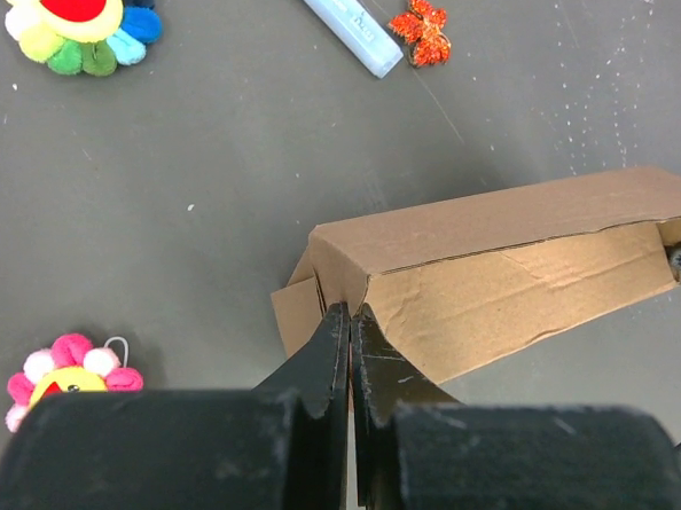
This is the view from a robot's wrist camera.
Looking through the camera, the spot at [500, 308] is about 18 cm away.
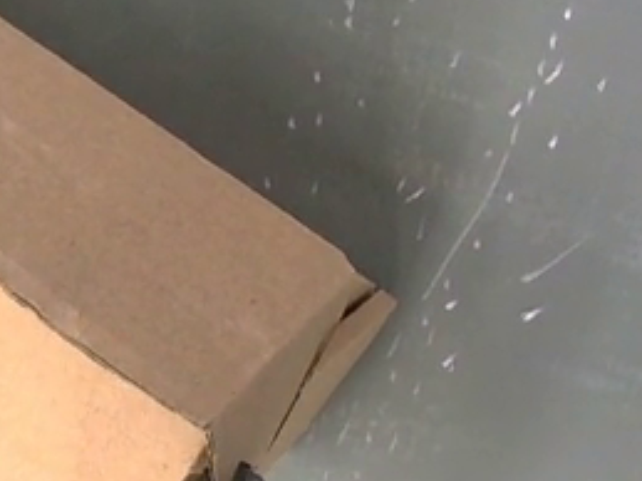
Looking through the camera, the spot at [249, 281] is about 16 cm away.
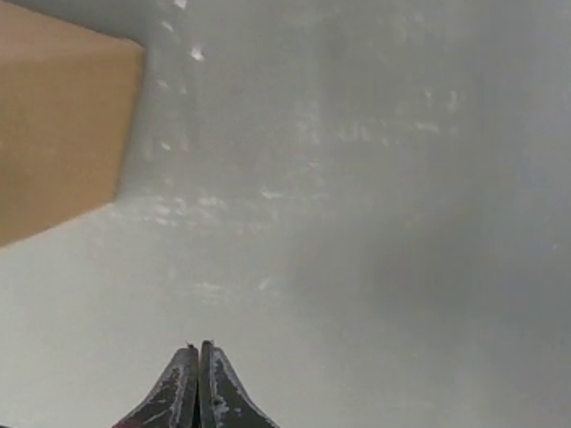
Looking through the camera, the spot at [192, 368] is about 12 cm away.
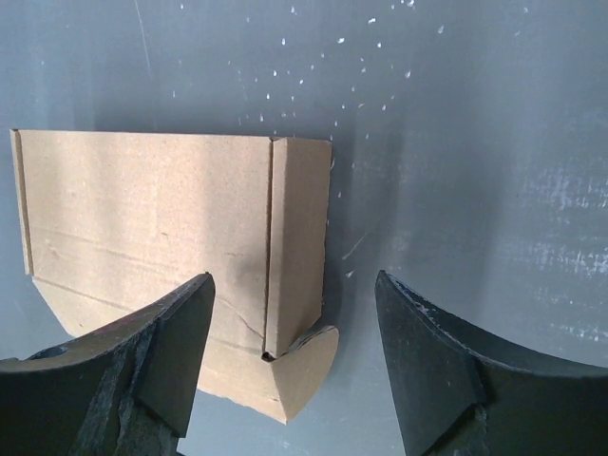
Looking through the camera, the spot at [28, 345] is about 34 cm away.
